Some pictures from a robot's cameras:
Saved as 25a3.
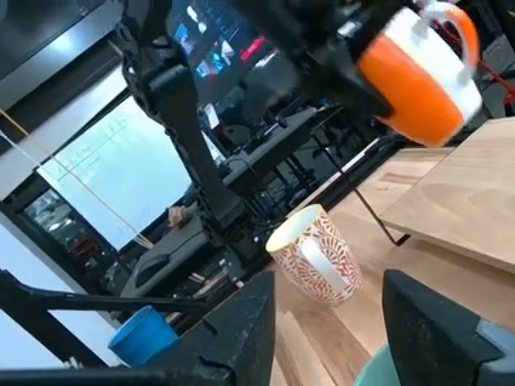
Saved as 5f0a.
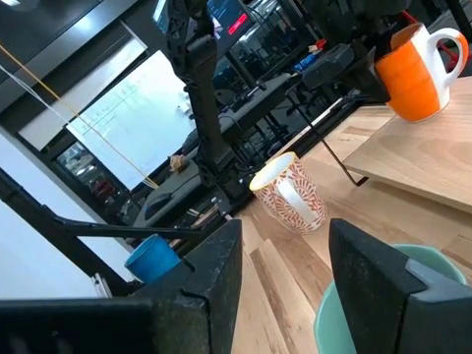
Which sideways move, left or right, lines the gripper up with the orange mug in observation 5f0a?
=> right
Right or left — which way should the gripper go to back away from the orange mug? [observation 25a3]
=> left
